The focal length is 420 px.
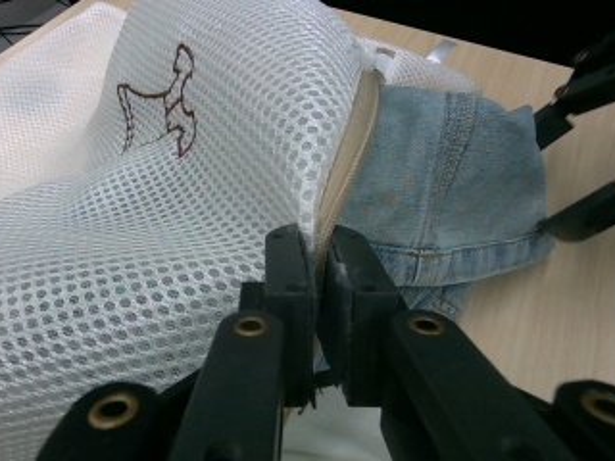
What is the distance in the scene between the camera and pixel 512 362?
0.237 metres

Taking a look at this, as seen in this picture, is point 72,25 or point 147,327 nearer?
point 147,327

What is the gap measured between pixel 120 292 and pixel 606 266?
28.7 centimetres

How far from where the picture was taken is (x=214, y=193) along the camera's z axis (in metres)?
0.167

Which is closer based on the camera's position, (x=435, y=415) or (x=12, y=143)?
(x=435, y=415)

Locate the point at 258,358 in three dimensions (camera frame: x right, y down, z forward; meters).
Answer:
(-0.008, 0.020, 0.064)

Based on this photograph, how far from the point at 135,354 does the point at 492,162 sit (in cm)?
20.5

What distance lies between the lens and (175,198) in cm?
17.6

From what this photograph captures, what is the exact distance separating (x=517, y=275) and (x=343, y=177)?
0.616 ft

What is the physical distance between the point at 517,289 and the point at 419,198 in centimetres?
9.4

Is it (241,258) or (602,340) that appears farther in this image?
(602,340)

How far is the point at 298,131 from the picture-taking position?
0.133 meters

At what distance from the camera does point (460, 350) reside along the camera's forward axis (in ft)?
0.222

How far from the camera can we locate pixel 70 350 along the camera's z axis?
0.108 metres

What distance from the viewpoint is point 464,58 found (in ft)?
1.293

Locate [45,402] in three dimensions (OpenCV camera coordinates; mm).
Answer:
(-72, 47, 109)

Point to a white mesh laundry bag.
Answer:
[112,219]

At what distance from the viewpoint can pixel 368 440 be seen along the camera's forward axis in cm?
20.8
